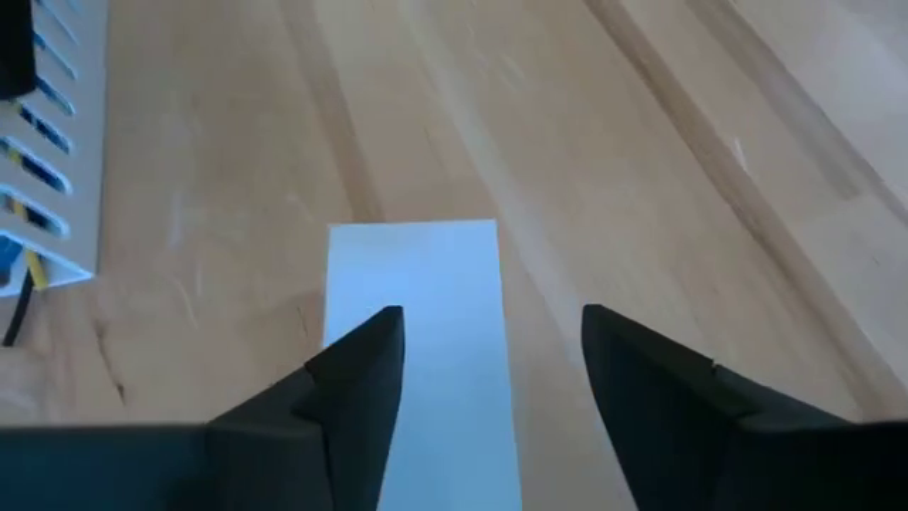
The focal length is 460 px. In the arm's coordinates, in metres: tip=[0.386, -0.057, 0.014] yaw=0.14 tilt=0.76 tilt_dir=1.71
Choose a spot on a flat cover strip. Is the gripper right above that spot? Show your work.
Flat cover strip: at (419, 307)
Going straight down, the gripper lands at: (487, 354)
Offset right in the picture ≈ -0.020 m
Offset up in the picture ≈ 0.013 m
Picture right, in the arm's axes = (cos(yaw), sin(yaw)) = (cos(0.14), sin(0.14)) = (0.990, 0.140)
Picture up, in the arm's axes = (-sin(yaw), cos(yaw)) = (-0.140, 0.990)
Move = offset right × picture right + offset up × picture up = -0.020 × (0.990, 0.140) + 0.013 × (-0.140, 0.990) = (-0.022, 0.010) m
Target = tip + move = (0.386, -0.057) + (-0.022, 0.010) = (0.364, -0.047) m
Distance to move = √((-0.022)² + 0.010²) = 0.024 m
Lined up (within 0.02 m)? 0.024 ≥ 0.02, so no
